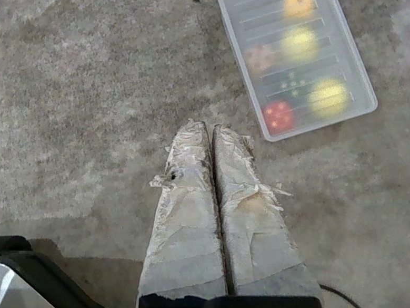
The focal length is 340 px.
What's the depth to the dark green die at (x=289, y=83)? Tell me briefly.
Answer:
That's 0.578 metres.
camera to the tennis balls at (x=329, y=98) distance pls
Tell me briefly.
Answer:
Maybe 0.573 metres.
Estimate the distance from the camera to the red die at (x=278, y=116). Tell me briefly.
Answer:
Depth: 0.571 metres.
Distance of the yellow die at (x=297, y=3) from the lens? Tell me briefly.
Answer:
Estimated at 0.589 metres.
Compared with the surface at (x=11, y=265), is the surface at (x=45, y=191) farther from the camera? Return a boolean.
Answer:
true
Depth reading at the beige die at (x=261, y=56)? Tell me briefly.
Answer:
Looks like 0.580 metres.
